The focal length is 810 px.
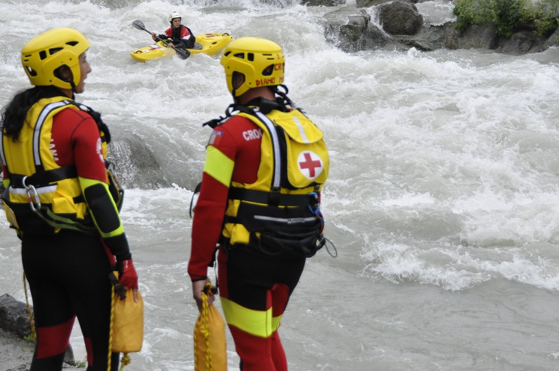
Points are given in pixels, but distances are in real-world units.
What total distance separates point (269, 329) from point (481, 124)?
7140 millimetres

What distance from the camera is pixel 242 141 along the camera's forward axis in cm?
270

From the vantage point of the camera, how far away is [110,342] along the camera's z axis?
8.96 ft

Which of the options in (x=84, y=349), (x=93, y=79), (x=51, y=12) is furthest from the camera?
(x=51, y=12)

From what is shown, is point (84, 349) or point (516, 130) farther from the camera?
point (516, 130)

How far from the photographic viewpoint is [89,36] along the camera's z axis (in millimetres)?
15007

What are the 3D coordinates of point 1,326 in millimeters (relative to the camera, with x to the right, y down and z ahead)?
(-1441, 730, 4168)

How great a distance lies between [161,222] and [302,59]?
283 inches

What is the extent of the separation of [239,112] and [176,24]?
1020cm

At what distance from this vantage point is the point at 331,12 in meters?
16.1

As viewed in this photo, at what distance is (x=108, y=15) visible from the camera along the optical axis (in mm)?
17075

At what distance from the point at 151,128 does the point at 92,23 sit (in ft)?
25.9

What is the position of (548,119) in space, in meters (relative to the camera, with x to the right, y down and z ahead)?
(3.19, -0.79, 9.59)

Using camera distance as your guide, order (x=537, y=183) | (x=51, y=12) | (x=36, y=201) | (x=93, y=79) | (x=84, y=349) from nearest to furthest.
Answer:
(x=36, y=201), (x=84, y=349), (x=537, y=183), (x=93, y=79), (x=51, y=12)

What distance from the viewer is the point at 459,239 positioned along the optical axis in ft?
22.4

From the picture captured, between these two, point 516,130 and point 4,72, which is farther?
point 4,72

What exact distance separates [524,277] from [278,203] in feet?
12.6

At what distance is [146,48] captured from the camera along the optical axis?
12858 millimetres

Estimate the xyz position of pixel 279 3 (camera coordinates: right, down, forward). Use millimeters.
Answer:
(-7, -4219, 18491)

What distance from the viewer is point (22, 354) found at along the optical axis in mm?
3837

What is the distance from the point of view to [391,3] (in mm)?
15219

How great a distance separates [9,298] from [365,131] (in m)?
6.03

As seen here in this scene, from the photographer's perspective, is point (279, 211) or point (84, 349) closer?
point (279, 211)
